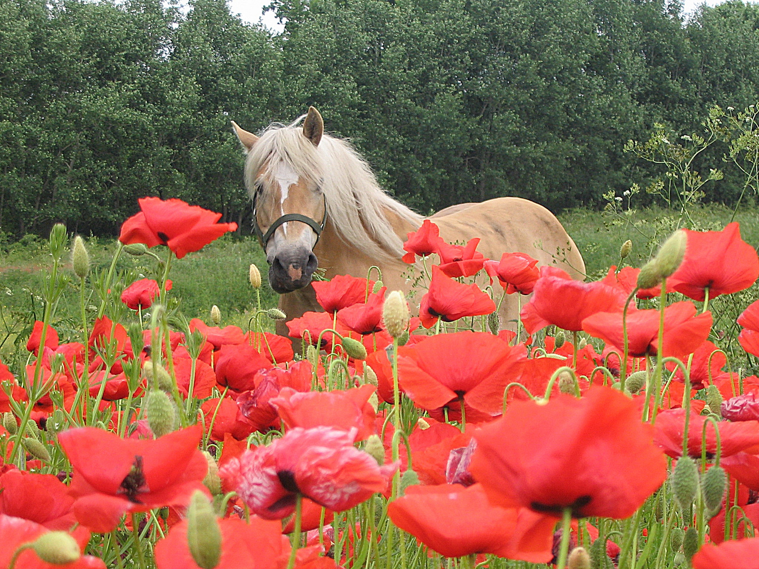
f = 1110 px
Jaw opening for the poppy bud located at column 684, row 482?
The poppy bud located at column 684, row 482: about 12 millimetres.

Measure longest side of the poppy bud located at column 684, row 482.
That's around 24 millimetres.

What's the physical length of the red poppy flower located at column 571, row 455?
76 millimetres end to end.

